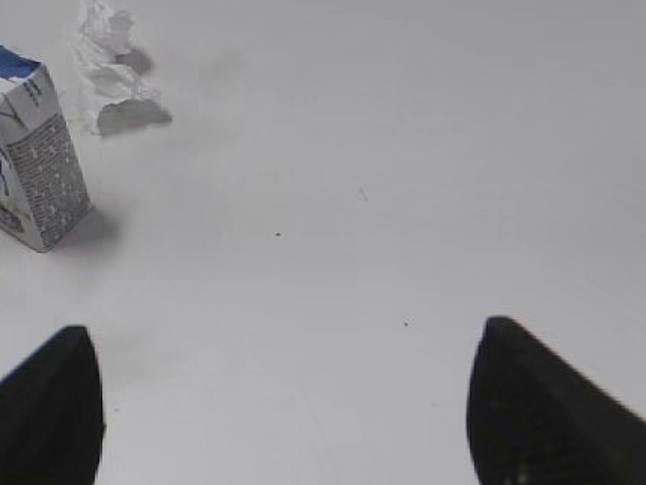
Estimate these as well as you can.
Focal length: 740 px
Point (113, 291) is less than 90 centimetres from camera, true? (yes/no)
yes

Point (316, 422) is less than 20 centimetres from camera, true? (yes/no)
no

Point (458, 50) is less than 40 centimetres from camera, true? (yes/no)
no

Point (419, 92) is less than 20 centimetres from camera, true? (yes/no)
no

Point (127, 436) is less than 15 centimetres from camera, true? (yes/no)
no

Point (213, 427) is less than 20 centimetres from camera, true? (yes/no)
no

